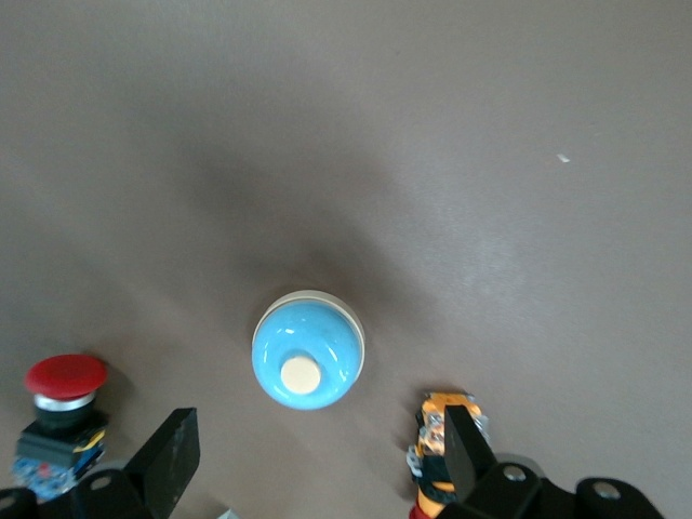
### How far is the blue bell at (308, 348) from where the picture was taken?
20.6 cm

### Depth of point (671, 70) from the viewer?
21.1 cm

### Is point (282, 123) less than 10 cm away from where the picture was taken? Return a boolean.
false

